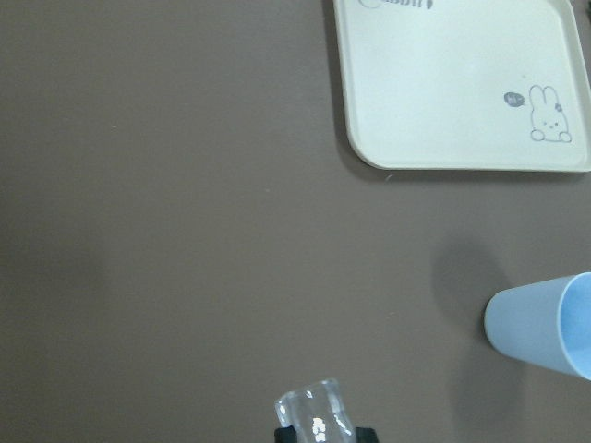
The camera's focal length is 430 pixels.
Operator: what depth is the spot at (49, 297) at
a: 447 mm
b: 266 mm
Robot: b
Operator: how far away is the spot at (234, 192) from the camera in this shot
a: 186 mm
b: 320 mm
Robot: b
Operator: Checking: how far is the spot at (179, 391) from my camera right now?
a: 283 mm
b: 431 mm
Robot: a
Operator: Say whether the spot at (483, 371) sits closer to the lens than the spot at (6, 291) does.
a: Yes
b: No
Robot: b
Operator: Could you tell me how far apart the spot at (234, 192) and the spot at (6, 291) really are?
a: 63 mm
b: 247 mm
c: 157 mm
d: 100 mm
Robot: c
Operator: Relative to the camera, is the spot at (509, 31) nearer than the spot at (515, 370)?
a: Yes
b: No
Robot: b
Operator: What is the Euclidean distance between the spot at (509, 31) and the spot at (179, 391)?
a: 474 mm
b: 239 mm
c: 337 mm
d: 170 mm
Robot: a
